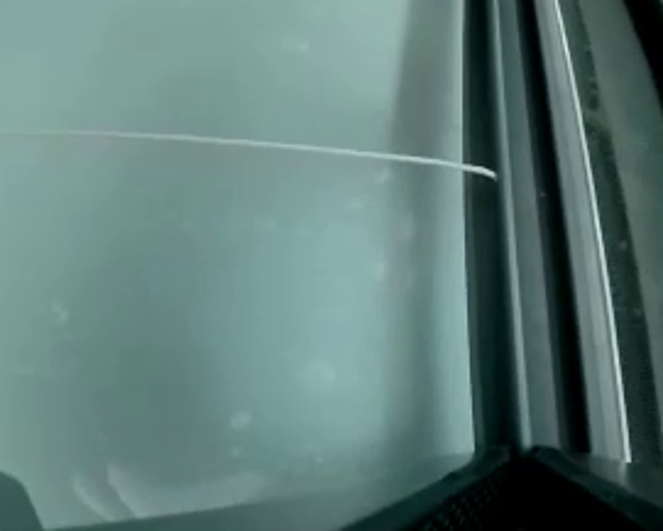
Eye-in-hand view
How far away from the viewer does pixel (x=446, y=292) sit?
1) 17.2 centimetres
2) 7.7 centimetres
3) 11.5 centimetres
1) 17.2 centimetres
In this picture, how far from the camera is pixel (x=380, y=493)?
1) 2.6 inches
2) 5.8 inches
2) 5.8 inches
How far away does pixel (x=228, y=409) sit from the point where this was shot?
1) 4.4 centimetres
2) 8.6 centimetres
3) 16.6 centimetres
3) 16.6 centimetres
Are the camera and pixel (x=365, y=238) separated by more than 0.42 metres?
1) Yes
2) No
2) No
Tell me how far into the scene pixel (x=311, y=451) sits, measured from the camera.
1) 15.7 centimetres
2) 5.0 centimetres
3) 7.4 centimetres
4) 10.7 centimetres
1) 15.7 centimetres
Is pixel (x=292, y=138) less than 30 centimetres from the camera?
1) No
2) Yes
2) Yes
